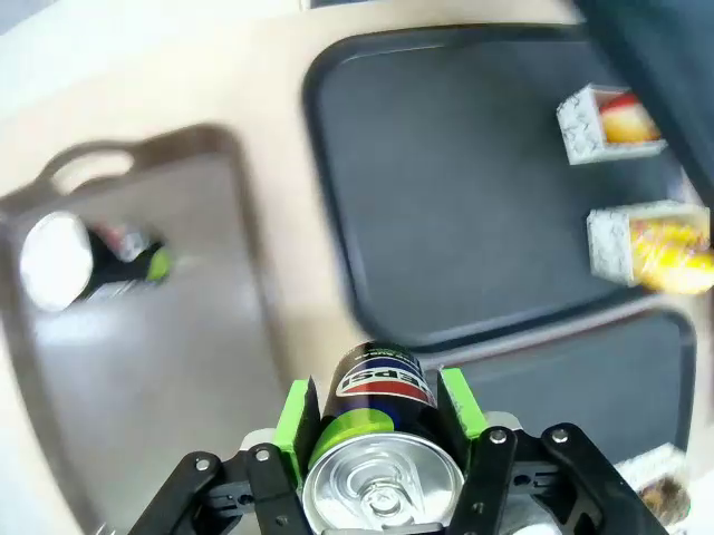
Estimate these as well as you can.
Tell me how much more distant the spot at pixel <534, 383> is than the spot at pixel <60, 227>. [metres]
Answer: 0.140 m
Tell me how much more distant the spot at pixel <436, 30> is than the spot at pixel <204, 456>. [metres]
Answer: 0.193 m
Which is nearer to the camera, would you say: the spot at pixel <299, 69> or the spot at pixel <282, 443>?
Answer: the spot at pixel <282, 443>
In this picture, how far from the camera is the spot at pixel <315, 288>? [metres]
Answer: 0.307 m
Between the spot at pixel <534, 383> and the spot at pixel <299, 69>, how far is it? [metres]
Answer: 0.328 m
